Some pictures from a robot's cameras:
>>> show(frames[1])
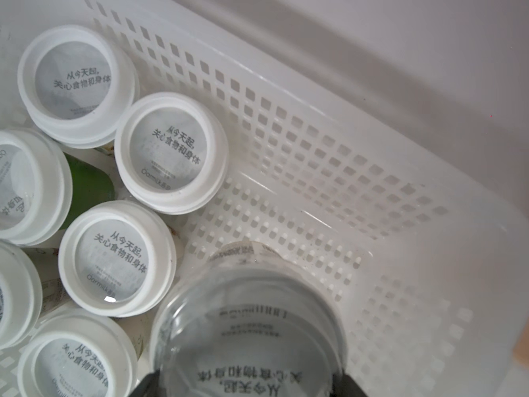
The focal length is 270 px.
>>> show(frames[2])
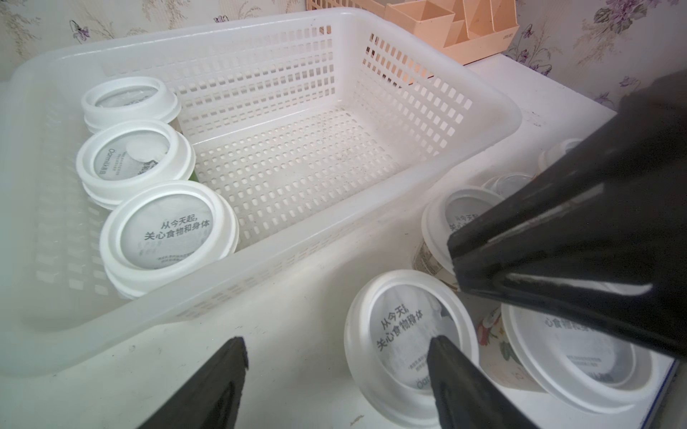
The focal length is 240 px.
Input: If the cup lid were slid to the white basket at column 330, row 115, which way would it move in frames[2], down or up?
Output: Up
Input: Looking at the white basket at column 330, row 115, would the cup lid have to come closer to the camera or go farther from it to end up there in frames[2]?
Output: Farther
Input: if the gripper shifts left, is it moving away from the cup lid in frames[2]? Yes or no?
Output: Yes
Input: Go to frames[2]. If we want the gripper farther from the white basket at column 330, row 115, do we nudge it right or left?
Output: Right
